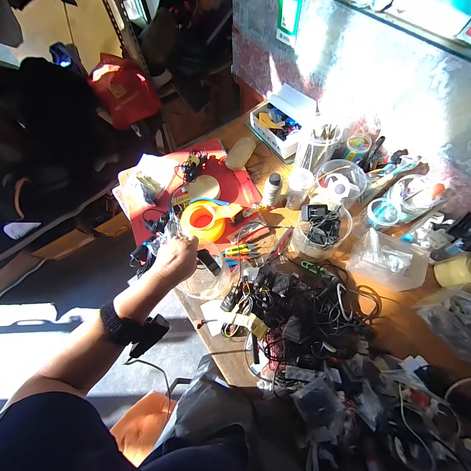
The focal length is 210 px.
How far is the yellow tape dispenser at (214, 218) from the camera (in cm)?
60.8
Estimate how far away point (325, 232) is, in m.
0.497
